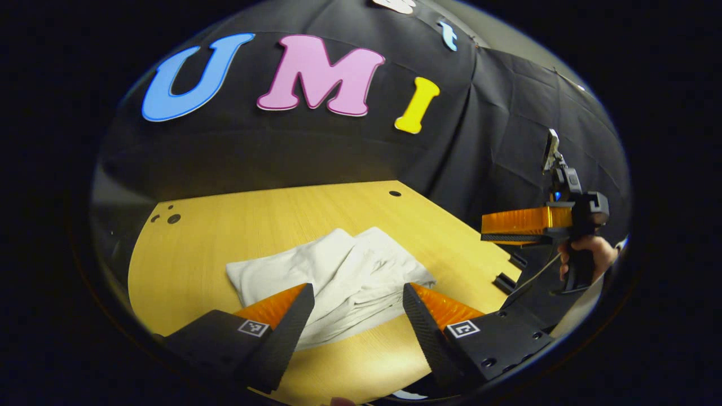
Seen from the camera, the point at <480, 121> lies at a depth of 67 cm.
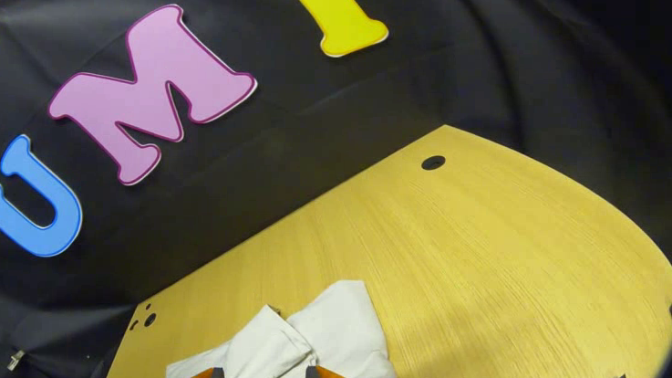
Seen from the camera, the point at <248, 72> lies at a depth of 56 cm.
